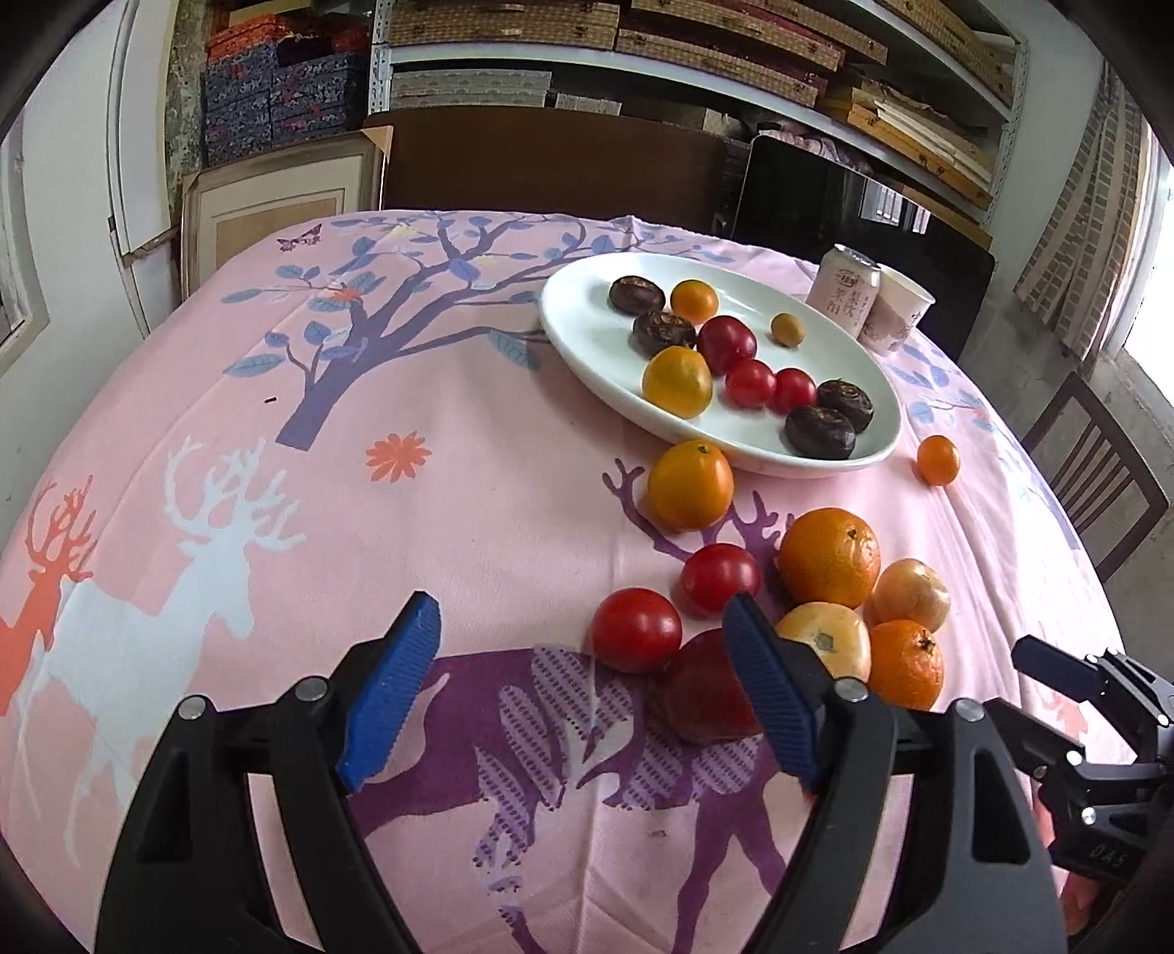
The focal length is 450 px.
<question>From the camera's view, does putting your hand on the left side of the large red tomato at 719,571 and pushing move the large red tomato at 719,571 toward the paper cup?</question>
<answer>yes</answer>
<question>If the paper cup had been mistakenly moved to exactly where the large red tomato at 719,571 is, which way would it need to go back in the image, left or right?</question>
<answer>right</answer>
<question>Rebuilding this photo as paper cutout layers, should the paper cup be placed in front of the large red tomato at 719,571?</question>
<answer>no</answer>
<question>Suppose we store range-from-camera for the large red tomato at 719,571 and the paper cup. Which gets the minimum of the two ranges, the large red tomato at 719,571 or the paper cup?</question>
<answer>the large red tomato</answer>
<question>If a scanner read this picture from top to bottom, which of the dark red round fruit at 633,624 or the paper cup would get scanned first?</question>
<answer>the paper cup</answer>
